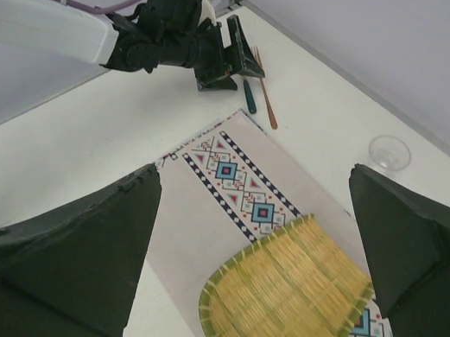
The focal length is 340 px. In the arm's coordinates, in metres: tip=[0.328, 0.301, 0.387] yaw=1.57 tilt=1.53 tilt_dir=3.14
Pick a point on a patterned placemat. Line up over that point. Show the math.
Patterned placemat: at (233, 186)
Spot straight below the gripper: (257, 311)
Error right in the image ~ -0.039 m
Error up in the image ~ 0.185 m
Image right, in the arm's axes = (cos(yaw), sin(yaw)) = (cos(1.57), sin(1.57)) = (0.001, 1.000)
Image up, in the arm's axes = (-sin(yaw), cos(yaw)) = (-1.000, 0.001)
Move = error right * image right + error up * image up = -0.039 * (0.001, 1.000) + 0.185 * (-1.000, 0.001) = (-0.185, -0.039) m
Target = tip + move = (0.328, 0.301) + (-0.185, -0.039) = (0.143, 0.262) m
Length of the move = sqrt((-0.185)**2 + (-0.039)**2) = 0.189 m
Lined up before the move (within 0.02 m)? 0.189 >= 0.02, so no
